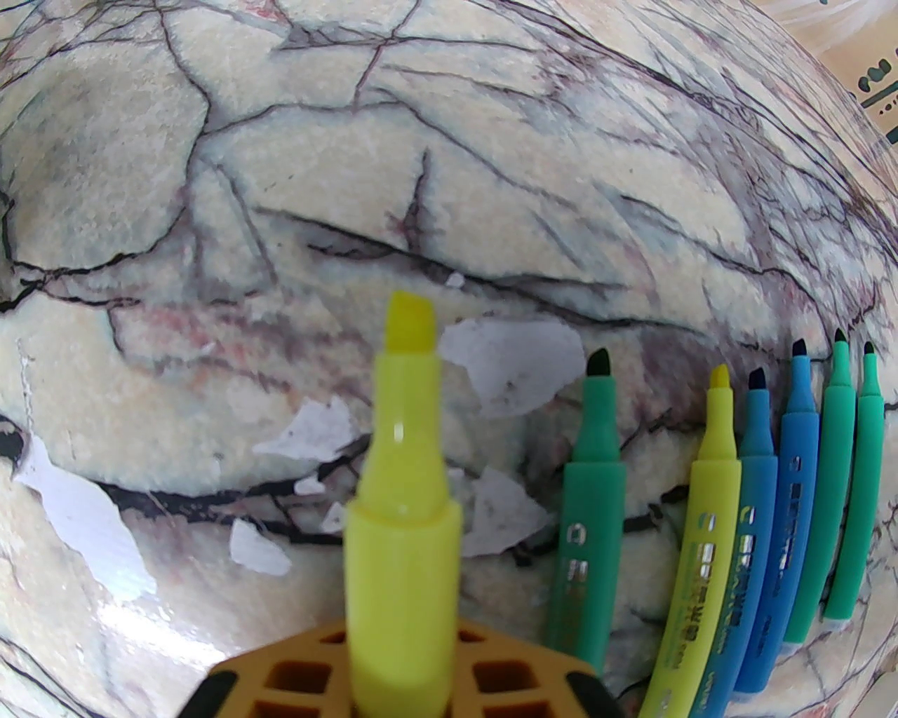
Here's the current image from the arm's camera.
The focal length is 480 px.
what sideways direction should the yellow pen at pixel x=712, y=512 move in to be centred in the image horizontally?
Left
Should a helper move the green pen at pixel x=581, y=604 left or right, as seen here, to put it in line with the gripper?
Left
